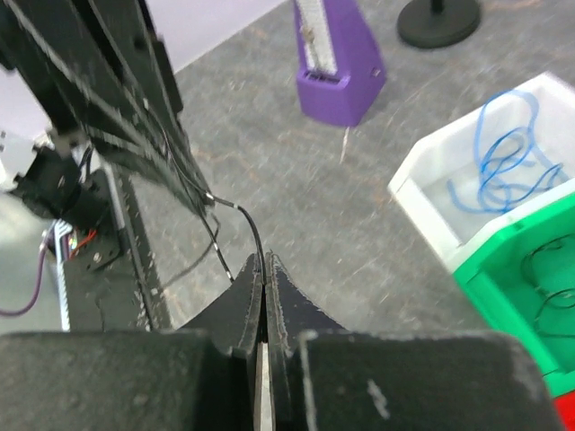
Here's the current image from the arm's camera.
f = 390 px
Can you tell me which is farther away, the surface at (218, 331) or the surface at (385, 50)?
The surface at (385, 50).

Can you tell me which is farther away, the surface at (326, 195) or the surface at (263, 56)?
The surface at (263, 56).

Can you tell me which is farther away, the surface at (147, 33) or the surface at (371, 39)?
The surface at (371, 39).

In three-dimensional space, how far apart are the surface at (147, 33) and the surface at (218, 331)? Roughly is fine.
Roughly 16 centimetres.

Work out how far the surface at (85, 246) is from the camera's viewpoint. Roughly is fine.
Roughly 58 centimetres.

